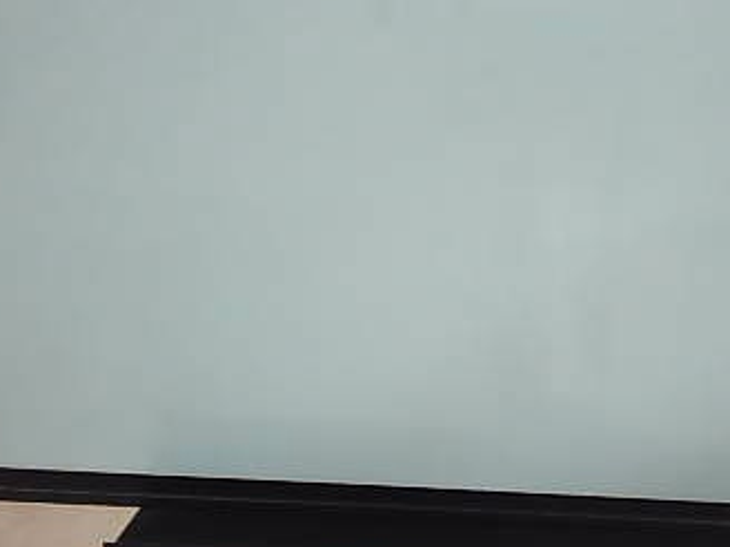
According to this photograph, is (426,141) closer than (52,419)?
Yes

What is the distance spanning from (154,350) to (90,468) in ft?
0.35

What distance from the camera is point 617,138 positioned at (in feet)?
1.67

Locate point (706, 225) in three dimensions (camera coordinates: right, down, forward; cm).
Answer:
(18.1, -2.6, 52.1)

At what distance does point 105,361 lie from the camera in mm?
627

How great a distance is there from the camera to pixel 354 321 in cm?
58.6

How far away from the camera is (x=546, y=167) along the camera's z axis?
20.55 inches

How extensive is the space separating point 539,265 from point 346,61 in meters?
0.15

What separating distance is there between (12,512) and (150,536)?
85mm

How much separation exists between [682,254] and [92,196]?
12.50 inches

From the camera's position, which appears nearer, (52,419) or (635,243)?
(635,243)

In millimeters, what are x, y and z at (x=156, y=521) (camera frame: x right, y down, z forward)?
(-122, 148, 616)

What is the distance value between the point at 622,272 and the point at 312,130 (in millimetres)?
181

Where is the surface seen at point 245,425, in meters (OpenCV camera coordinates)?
(-0.073, 0.094, 0.634)

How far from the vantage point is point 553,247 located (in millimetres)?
543

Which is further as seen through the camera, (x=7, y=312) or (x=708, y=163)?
(x=7, y=312)

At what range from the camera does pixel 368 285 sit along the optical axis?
1.879 ft

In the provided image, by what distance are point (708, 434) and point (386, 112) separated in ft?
0.89

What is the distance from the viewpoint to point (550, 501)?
60.2cm

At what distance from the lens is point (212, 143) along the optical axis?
0.55 m

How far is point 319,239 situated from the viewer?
22.19 inches
